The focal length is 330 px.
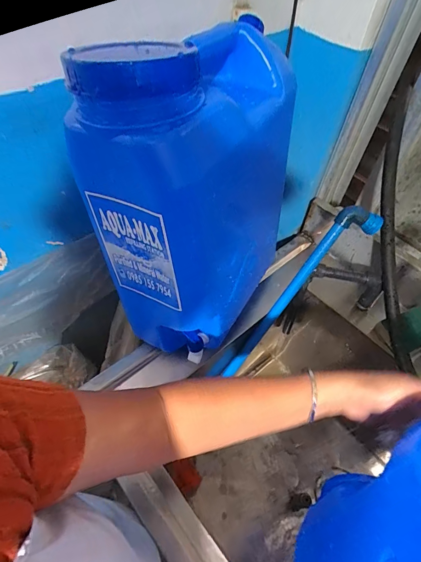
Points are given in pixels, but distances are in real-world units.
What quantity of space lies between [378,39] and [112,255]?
54.7 cm

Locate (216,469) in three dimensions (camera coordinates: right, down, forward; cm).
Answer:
(1.5, 45.7, 79.6)

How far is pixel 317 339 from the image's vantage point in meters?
0.973

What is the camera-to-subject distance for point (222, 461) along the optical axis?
0.806 meters

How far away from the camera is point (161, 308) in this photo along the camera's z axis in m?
0.460

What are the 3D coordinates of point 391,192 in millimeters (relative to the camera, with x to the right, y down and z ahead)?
(326, -159, 592)

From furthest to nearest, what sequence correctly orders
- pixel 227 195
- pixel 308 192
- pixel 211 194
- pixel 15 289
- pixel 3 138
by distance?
pixel 308 192 → pixel 15 289 → pixel 3 138 → pixel 227 195 → pixel 211 194

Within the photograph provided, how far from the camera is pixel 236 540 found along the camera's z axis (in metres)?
0.728

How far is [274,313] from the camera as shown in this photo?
25.12 inches

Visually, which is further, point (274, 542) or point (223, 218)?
point (274, 542)

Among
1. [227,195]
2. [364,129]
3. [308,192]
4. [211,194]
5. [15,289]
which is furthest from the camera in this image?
[308,192]

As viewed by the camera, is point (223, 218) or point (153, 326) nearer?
point (223, 218)

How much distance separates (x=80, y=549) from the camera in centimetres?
21.5

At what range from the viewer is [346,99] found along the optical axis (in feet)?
1.967

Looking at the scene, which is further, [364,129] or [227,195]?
[364,129]

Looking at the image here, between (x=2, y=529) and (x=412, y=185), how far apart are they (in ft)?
2.638

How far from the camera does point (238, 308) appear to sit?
0.574 m

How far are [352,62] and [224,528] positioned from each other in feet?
3.155

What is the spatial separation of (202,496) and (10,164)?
0.778 meters

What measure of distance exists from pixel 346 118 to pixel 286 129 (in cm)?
20.5

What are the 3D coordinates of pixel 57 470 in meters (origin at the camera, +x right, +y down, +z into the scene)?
(-0.102, 0.127, 0.220)

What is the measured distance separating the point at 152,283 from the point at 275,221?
0.942 ft

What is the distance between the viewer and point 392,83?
0.615 metres
